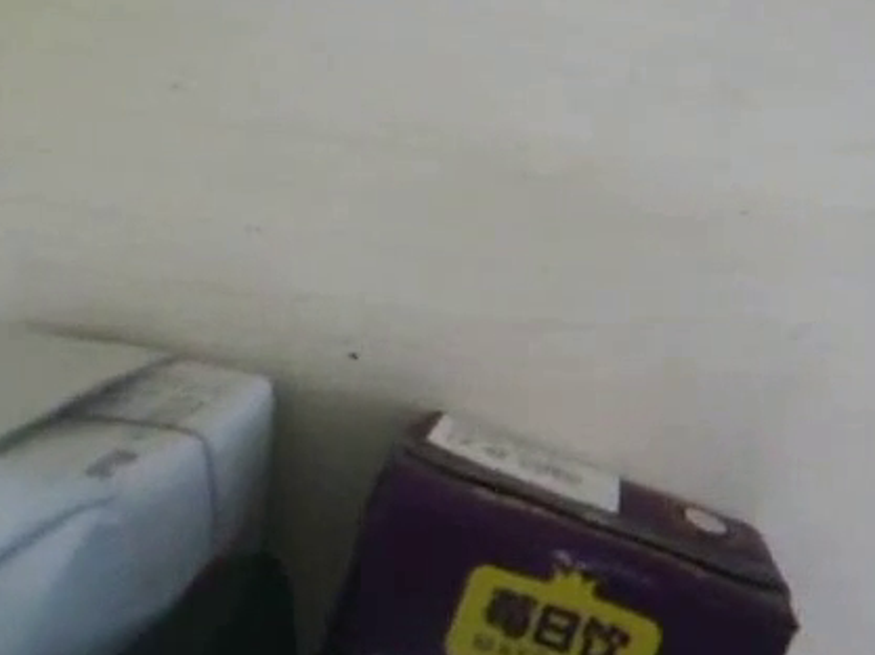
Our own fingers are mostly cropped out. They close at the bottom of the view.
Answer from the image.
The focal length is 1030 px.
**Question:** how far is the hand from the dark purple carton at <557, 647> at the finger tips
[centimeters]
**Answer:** The dark purple carton at <557, 647> is located 0.6 cm from the end effector's fingertips.

